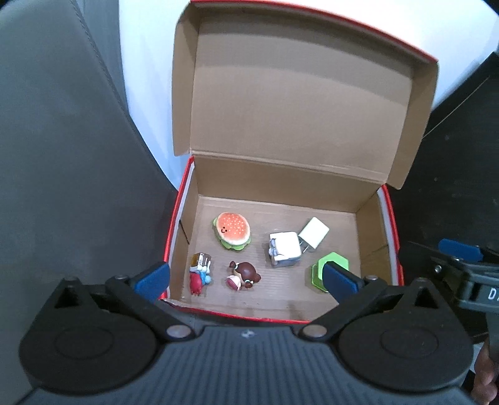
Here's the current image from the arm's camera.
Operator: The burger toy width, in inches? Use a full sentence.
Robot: Measured across, the burger toy comes to 2.0 in.
